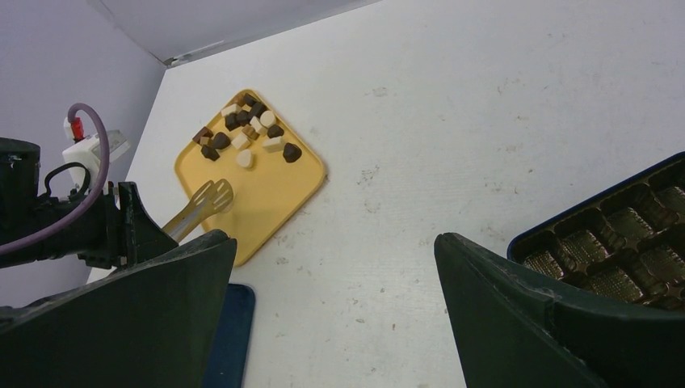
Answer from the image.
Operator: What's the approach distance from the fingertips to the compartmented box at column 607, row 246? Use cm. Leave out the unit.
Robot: 9.1
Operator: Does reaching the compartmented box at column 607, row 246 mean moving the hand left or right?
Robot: right
